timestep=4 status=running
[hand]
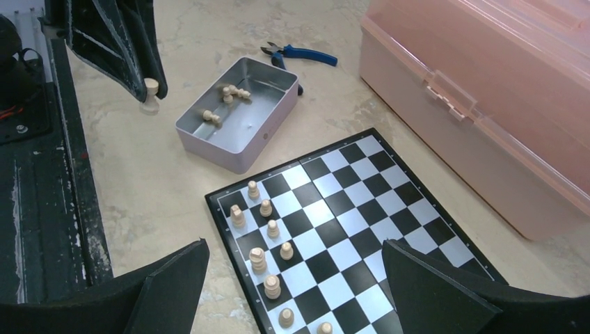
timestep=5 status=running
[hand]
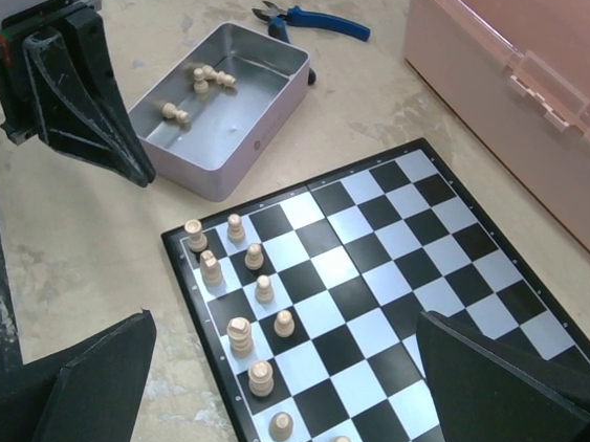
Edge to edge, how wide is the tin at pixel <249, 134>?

13cm.

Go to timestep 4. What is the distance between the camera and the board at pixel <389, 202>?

42cm.

